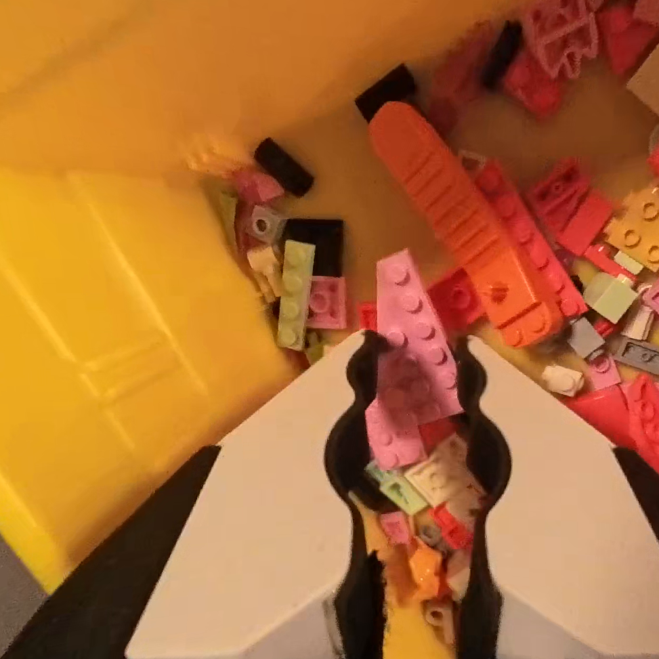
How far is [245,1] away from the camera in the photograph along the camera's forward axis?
10.1cm

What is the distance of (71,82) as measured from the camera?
0.103m

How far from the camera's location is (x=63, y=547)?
0.307ft

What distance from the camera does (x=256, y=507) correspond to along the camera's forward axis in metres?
0.083

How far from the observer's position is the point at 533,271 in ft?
0.465

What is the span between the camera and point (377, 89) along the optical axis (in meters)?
0.151

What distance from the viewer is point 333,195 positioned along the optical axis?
0.549 ft

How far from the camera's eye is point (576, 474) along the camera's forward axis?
81mm
